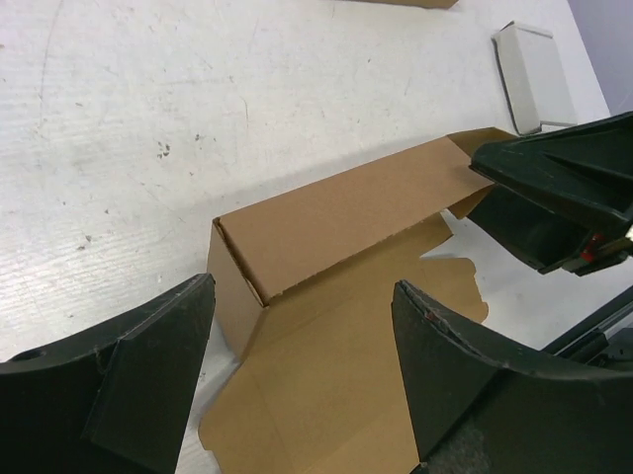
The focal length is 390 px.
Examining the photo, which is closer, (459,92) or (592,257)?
(592,257)

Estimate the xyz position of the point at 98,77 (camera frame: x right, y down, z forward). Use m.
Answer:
(-0.143, -0.109, 0.255)

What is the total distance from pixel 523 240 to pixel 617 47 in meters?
0.539

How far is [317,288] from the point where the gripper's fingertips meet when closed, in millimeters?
149

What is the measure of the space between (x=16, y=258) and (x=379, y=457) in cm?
27.7

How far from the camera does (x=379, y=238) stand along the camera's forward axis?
20.2 cm

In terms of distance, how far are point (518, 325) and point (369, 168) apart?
26.4 centimetres

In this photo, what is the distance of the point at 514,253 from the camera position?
0.272 meters

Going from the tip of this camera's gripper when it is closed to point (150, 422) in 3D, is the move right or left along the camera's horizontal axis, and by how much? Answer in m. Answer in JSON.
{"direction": "left", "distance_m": 0.035}

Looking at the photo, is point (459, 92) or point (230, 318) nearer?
point (230, 318)

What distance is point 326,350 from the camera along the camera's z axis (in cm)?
29.0

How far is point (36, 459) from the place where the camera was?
6.1 cm

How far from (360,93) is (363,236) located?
0.204 m

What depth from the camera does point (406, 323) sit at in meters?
0.123

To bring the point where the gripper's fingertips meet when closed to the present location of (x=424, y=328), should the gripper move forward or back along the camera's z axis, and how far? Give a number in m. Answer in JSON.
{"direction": "back", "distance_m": 0.047}

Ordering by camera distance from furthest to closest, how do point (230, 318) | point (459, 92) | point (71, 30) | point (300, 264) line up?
point (459, 92)
point (71, 30)
point (230, 318)
point (300, 264)

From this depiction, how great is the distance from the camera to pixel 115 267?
23.8cm

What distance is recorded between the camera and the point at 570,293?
43.8cm

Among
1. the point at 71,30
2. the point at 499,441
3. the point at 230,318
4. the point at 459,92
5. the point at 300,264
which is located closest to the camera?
the point at 499,441

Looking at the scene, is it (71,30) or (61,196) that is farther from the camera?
(71,30)

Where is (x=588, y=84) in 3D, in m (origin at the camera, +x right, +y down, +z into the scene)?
(0.394, -0.225, 0.551)

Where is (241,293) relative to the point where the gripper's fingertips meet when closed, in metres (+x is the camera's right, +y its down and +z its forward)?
(-0.030, 0.008, 0.039)

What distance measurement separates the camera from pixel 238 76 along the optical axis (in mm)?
302

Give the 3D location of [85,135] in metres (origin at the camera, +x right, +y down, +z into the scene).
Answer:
(-0.146, -0.067, 0.245)

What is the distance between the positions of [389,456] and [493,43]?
1.529ft

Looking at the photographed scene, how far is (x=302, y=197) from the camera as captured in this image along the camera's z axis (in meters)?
0.209

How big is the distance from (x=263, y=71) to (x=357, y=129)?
0.094 meters
